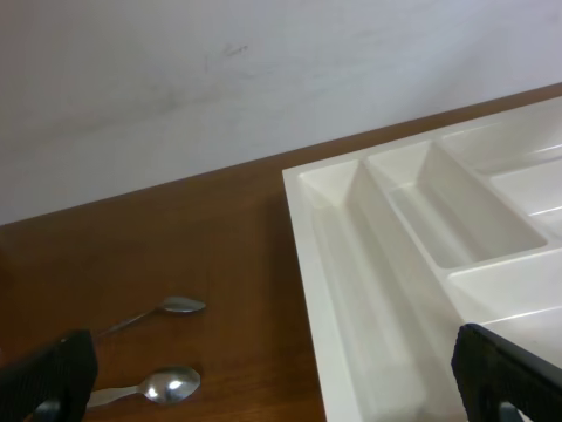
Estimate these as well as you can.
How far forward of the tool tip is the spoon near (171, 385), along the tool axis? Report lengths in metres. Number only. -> 0.125
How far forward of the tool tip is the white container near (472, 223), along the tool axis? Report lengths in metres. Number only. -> 0.243
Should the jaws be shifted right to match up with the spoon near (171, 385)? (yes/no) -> No.
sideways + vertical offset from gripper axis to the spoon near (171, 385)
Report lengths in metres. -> 0.079 left, 0.167 down
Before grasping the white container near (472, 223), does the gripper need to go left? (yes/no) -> No.
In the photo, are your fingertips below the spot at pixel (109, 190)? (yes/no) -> Yes.
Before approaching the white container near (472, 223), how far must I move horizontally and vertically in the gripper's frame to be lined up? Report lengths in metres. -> 0.182 right, 0.093 down
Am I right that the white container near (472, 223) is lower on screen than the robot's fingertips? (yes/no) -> No.
